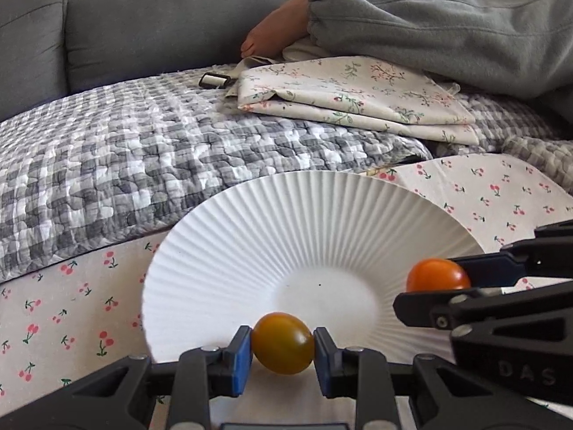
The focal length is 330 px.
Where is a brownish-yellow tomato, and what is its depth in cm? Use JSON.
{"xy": [281, 341], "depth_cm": 14.0}
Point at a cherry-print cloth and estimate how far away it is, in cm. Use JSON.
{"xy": [19, 341], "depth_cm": 18.8}
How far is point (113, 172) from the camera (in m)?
0.26
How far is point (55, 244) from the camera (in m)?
0.24
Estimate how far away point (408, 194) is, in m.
0.24
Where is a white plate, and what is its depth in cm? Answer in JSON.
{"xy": [325, 248], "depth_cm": 24.0}
